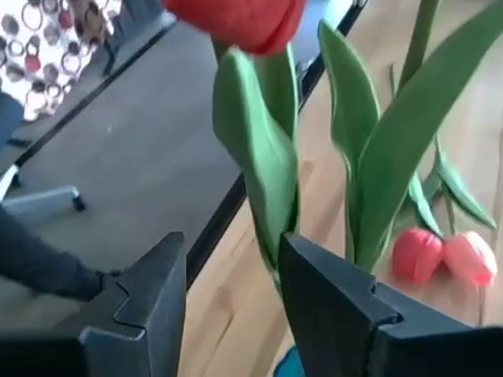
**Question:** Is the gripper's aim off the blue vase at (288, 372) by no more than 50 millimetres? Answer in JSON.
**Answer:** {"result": false}

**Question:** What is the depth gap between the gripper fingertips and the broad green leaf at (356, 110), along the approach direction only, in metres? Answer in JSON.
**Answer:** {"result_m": 0.025}

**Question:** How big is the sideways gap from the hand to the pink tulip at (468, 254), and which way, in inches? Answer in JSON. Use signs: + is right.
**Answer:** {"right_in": 7.8}

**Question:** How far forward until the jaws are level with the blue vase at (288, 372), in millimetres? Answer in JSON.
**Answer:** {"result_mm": 58}

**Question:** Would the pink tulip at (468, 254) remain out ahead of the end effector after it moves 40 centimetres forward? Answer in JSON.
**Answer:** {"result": false}

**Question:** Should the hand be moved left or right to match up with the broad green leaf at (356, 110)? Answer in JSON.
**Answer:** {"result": "right"}

